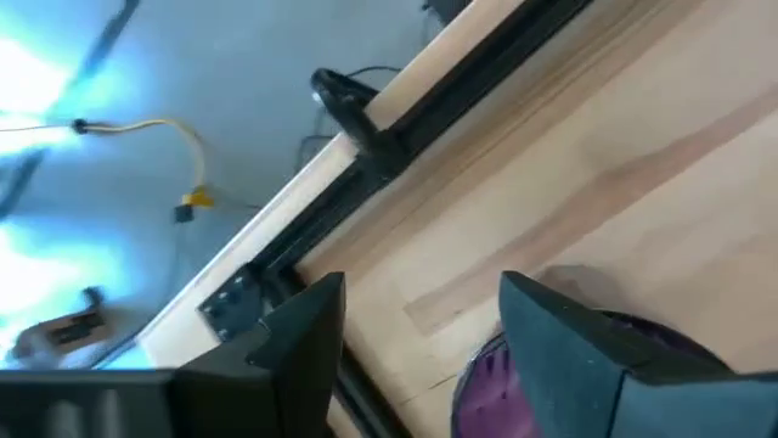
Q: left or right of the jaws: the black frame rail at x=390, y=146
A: left
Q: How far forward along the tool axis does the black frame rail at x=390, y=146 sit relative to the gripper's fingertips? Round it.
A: 14 cm
